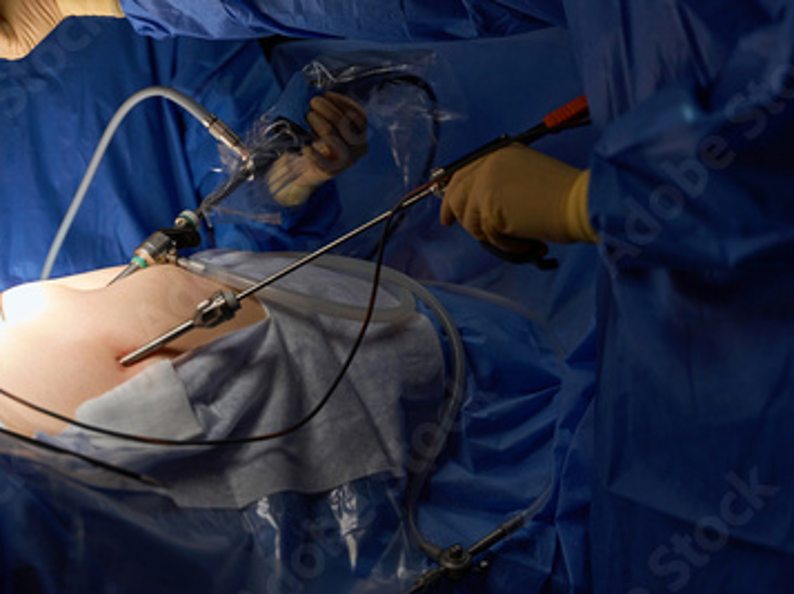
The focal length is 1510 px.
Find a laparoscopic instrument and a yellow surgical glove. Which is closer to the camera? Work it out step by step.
Laparoscopic instrument: pixel (432, 185), depth ~ 114.8 cm
Yellow surgical glove: pixel (21, 3), depth ~ 134.9 cm
Comparison: 114.8 < 134.9
Closer to the camera: laparoscopic instrument
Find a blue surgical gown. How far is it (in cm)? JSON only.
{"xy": [32, 139], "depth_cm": 162.3}
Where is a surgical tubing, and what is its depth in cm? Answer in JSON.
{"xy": [385, 317], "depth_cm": 123.7}
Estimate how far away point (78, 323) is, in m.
1.251
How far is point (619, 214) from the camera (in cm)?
98.7
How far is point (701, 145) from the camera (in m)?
0.953
